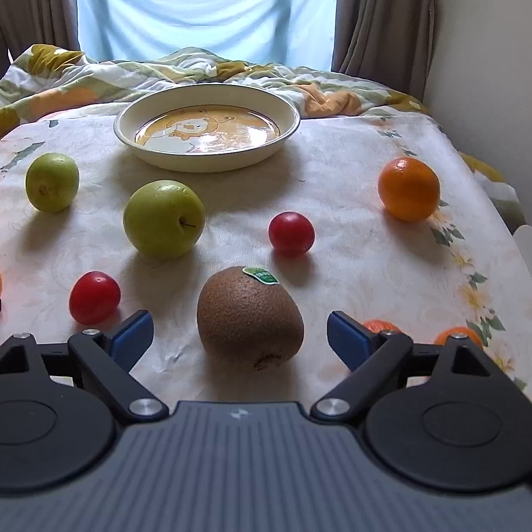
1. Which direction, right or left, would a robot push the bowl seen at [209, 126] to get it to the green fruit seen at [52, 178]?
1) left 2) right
1
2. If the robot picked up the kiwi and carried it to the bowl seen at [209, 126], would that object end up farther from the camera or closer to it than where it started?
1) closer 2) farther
2
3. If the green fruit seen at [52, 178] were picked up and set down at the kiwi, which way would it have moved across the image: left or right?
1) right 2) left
1
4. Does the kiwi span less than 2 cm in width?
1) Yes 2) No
2
